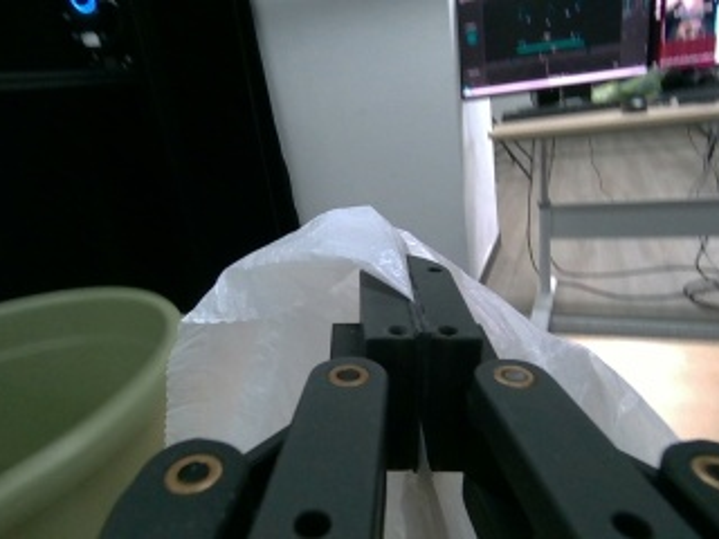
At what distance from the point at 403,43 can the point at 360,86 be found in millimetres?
213

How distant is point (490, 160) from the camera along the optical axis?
7.685 ft

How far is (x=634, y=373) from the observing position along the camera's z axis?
1.526 feet

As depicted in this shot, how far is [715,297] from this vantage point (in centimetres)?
177.7

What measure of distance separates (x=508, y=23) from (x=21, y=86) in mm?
1452

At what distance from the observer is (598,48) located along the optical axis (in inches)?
62.81

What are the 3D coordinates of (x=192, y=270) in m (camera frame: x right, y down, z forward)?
(-0.579, 0.004, 1.691)

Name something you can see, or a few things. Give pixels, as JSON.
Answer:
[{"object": "bag", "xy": [266, 326]}]

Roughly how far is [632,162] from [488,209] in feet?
7.374

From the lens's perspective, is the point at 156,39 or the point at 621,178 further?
the point at 621,178

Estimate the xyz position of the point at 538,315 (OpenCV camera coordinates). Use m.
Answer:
(0.654, 0.168, 1.786)

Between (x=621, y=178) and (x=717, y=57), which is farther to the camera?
(x=621, y=178)

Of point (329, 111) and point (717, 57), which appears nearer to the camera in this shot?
point (717, 57)

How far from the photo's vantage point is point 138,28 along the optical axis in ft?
4.670

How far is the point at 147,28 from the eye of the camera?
4.791 ft

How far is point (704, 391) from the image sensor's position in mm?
427

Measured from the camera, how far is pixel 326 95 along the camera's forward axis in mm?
1859

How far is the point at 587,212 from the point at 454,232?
48.1 cm
